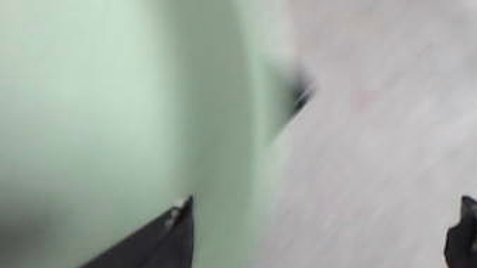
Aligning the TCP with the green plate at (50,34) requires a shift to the left.
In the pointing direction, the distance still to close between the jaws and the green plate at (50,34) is 0.098 m.
